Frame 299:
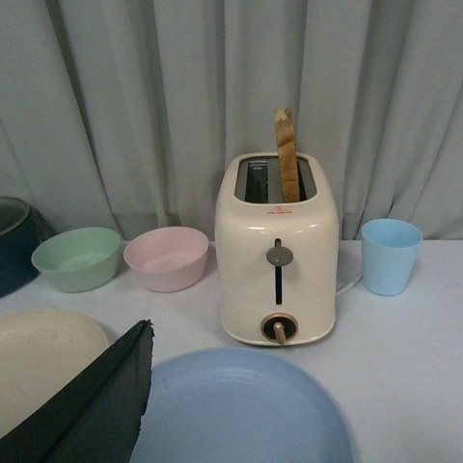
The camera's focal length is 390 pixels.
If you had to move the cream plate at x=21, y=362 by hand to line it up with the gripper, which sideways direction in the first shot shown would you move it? right
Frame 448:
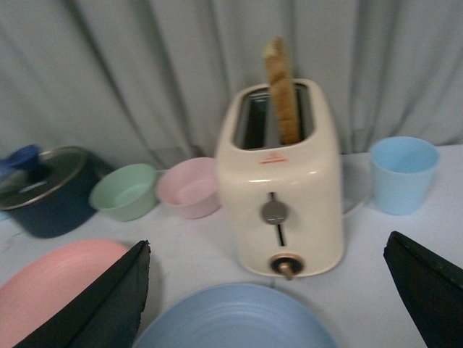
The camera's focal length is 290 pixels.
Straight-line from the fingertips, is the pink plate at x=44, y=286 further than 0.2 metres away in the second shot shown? Yes
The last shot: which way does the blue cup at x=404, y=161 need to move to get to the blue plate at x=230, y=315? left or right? left
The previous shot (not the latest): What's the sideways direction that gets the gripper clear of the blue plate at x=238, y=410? right
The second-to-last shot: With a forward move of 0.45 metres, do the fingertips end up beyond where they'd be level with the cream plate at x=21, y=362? Yes
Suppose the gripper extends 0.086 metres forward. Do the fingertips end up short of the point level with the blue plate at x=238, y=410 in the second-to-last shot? Yes
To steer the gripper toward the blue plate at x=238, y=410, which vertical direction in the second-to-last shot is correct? down
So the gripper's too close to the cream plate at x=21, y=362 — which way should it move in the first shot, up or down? up
